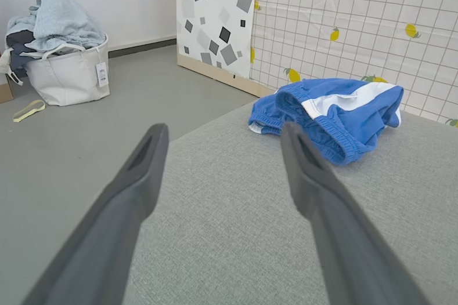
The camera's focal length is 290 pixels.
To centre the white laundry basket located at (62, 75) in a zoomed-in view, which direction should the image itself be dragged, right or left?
right
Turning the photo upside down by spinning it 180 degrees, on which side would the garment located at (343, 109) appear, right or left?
left
